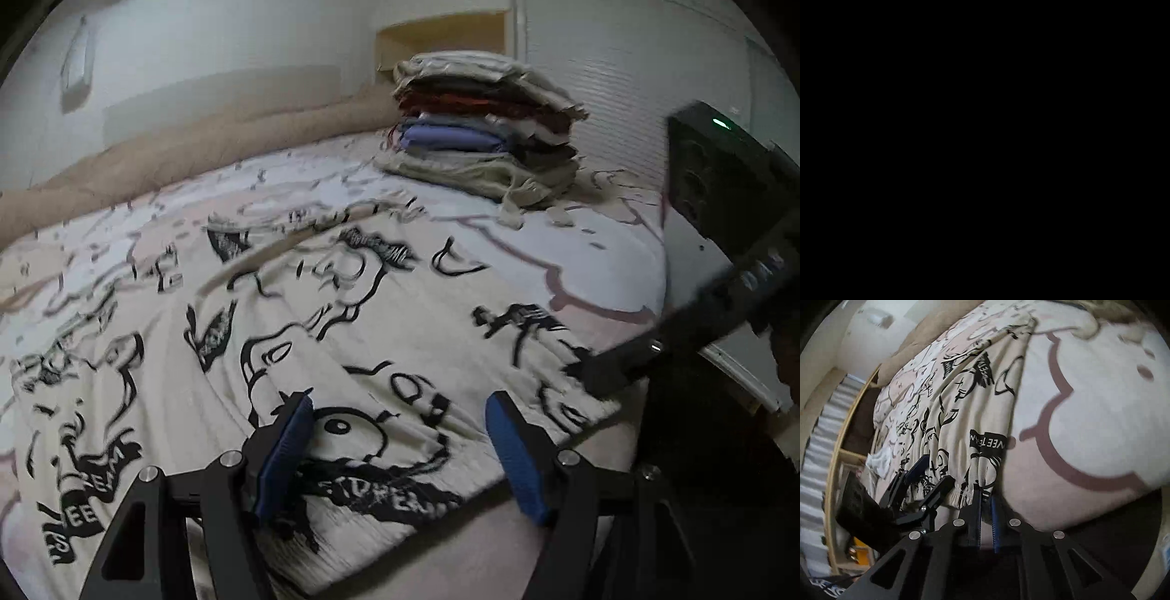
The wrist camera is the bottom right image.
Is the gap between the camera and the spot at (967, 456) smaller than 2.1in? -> no
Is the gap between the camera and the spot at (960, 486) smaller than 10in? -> yes
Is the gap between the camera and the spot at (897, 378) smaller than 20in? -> no
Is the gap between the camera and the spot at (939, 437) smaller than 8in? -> yes
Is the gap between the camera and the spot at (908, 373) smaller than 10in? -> no
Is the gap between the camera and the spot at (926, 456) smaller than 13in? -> yes
